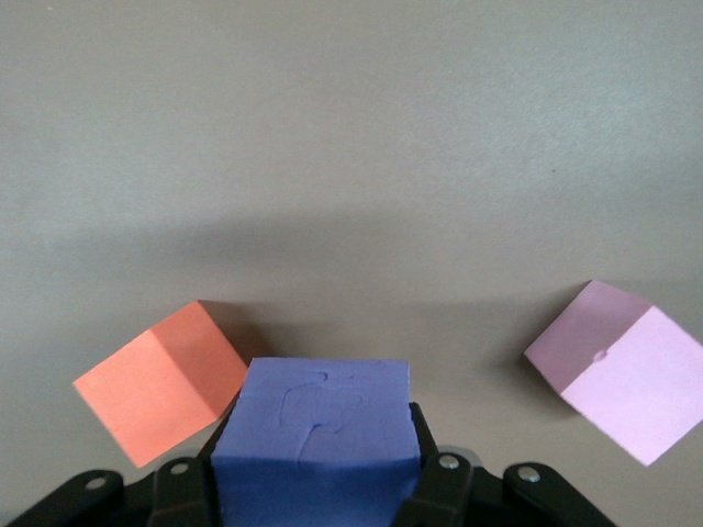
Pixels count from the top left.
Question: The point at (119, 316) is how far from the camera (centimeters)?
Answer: Approximately 28.7 centimeters

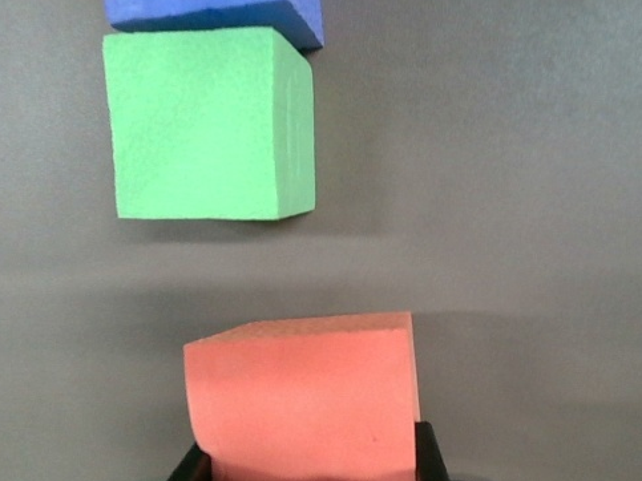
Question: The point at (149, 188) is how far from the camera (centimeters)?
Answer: Approximately 16.9 centimeters

